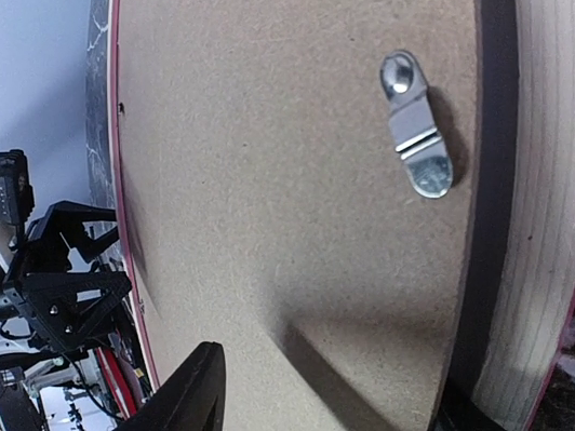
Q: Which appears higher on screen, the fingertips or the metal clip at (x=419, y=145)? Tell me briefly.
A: The metal clip at (x=419, y=145) is higher in the 2D image.
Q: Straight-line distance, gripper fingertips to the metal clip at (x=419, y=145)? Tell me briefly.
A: The distance from the fingertips to the metal clip at (x=419, y=145) is 66 millimetres.
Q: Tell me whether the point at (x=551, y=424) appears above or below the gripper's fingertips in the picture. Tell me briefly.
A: The point at (x=551, y=424) appears below the gripper's fingertips in the picture.
